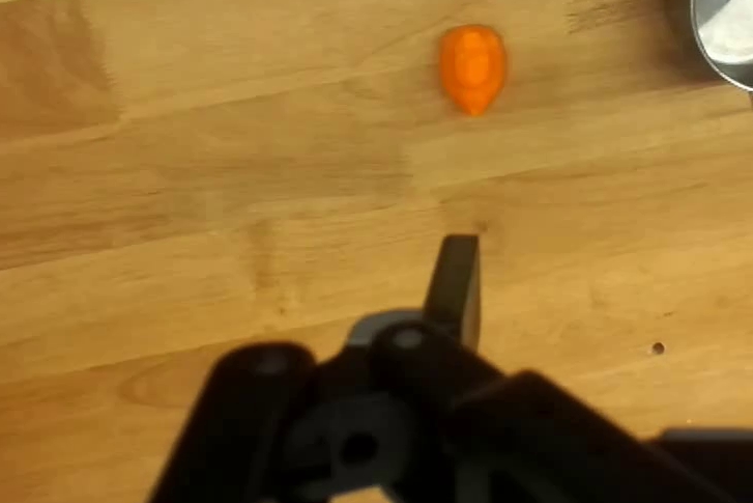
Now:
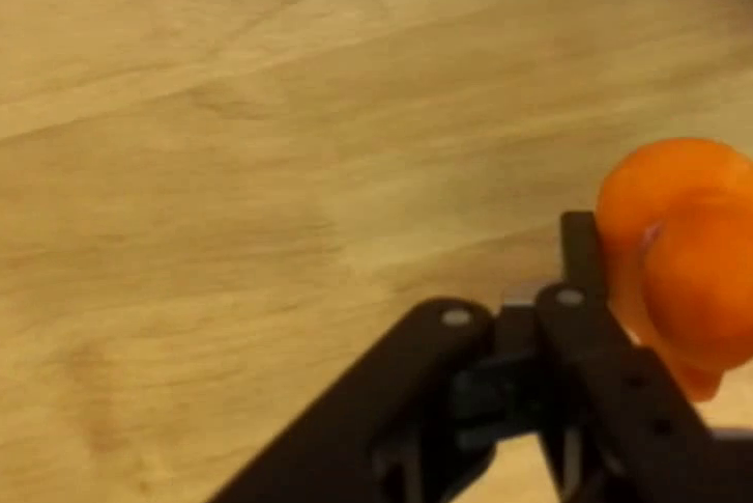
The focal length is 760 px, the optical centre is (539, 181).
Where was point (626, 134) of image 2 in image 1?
[572, 122]
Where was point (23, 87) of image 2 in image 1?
[254, 74]
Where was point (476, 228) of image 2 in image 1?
[488, 169]
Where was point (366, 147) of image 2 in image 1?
[432, 119]
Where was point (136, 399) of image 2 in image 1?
[285, 255]
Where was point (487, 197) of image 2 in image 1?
[495, 152]
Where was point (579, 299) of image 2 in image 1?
on the gripper
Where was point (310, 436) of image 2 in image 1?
on the gripper
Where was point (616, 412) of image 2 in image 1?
on the gripper
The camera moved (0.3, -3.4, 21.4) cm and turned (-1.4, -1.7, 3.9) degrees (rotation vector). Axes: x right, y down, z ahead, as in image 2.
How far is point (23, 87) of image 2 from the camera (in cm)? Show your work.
Same point in image 1: (254, 74)
Lens distortion: small
Corrected for the turn = (254, 74) rotated by (1.4, 1.7, -3.9) degrees = (271, 75)
Disparity in x = 271 − 23 = 248 px
Pixels from centre = 271 − 539 = -268 px
Depth = (focal length × move right − pixels from centre × move ahead) / disparity = (760 × 0.3 − (-268) × 21.4) / 248 = (228 − (-5735.2)) / 248 = 5963.2 / 248 = 24.0 cm
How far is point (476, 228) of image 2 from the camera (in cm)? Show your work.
Same point in image 1: (488, 169)
Lens distortion: small
Corrected for the turn = (488, 169) rotated by (1.4, 1.7, -3.9) degrees = (509, 153)
Disparity in y = 153 − 228 = -75 px
Pixels from centre = 153 − 181 = -28 px
Depth = (focal length × move down − pixels from centre × move ahead) / disparity = (760 × (-3.4) − (-28) × 21.4) / (-75) = (-2584 − (-599.2)) / (-75) = -1984.8 / (-75) = 26.5 cm
